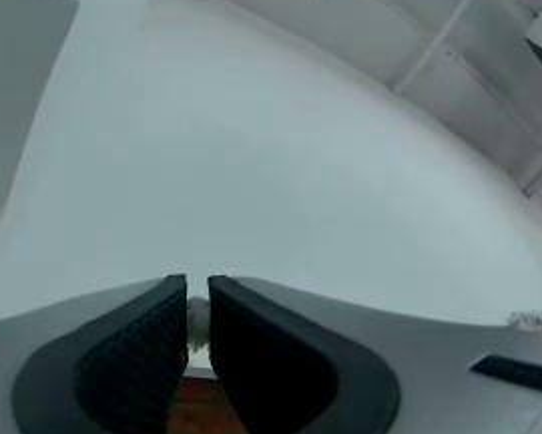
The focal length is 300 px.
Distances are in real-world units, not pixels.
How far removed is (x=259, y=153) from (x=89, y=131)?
1.120 ft

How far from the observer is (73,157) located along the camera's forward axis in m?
0.345

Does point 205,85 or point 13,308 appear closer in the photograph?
point 13,308

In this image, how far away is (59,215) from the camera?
29.8 centimetres

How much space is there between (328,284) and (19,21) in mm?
536

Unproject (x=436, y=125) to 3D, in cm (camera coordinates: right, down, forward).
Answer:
(125.7, -60.6, 215.9)

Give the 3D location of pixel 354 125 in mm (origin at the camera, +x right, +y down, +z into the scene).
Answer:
(306, -311, 1064)

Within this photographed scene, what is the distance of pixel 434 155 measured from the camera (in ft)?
4.870

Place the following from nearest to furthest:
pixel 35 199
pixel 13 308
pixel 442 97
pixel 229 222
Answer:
pixel 13 308 → pixel 35 199 → pixel 229 222 → pixel 442 97

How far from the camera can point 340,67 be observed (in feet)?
5.324

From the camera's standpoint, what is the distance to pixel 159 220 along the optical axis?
388mm

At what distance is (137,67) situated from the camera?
1.815ft

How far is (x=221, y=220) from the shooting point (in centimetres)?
45.5

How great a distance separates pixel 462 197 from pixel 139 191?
1374 millimetres

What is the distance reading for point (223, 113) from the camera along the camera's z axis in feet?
2.087

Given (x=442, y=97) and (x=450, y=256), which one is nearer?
(x=450, y=256)

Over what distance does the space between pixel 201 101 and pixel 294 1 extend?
1.314 metres

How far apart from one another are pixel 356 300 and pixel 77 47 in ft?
2.292

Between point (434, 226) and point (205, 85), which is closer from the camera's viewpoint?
point (205, 85)

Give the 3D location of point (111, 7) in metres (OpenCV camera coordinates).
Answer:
(-0.340, -0.454, 0.493)

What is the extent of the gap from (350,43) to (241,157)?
5.235 ft

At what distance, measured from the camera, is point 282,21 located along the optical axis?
153.8 centimetres

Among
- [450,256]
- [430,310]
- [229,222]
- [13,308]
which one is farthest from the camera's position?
[450,256]
